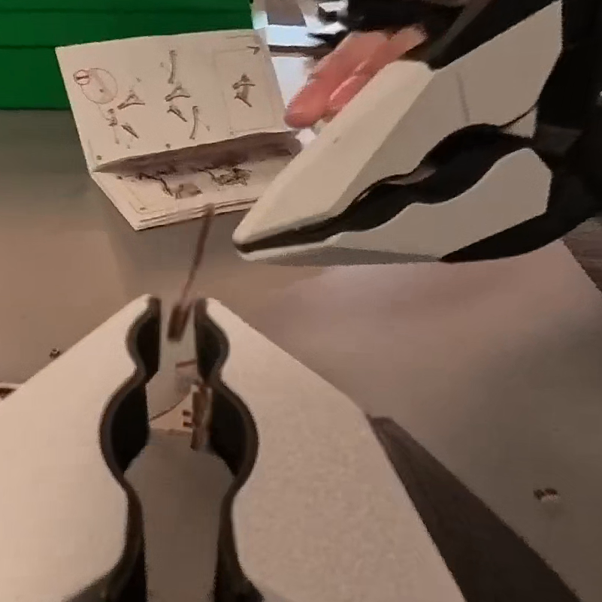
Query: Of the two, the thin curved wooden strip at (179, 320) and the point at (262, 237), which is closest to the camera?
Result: thin curved wooden strip at (179, 320)
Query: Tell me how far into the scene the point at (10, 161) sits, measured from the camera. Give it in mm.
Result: 419
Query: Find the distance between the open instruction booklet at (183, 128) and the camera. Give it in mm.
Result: 441
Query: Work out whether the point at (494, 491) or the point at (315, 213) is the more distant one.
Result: point at (494, 491)
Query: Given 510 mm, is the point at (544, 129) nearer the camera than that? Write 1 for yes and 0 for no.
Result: 1
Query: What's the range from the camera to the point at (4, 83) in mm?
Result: 490
